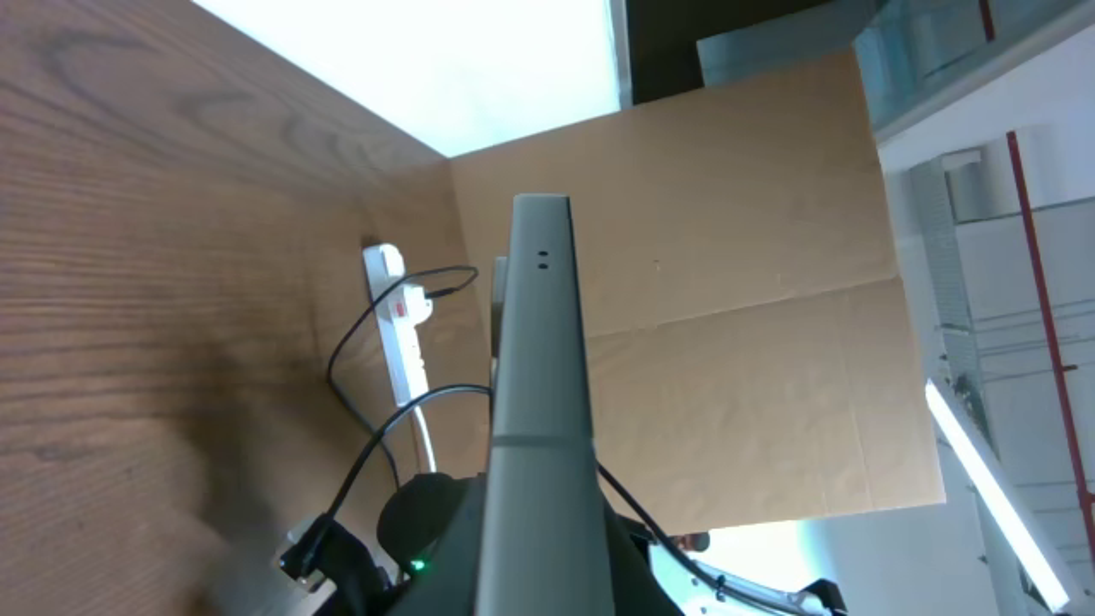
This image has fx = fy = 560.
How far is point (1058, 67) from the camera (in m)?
1.944
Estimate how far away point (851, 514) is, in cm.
98.4
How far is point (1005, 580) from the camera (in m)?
3.059
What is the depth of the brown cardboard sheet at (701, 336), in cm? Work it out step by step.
Physical span ~ 78.1 cm
Opposite edges: (650, 105), (742, 522)
Apparent span = sqrt((742 - 650)**2 + (522 - 105)**2) = 427 px
Depth = focal length * physical span / apparent span = 560 * 78.1 / 427 = 102.4 cm
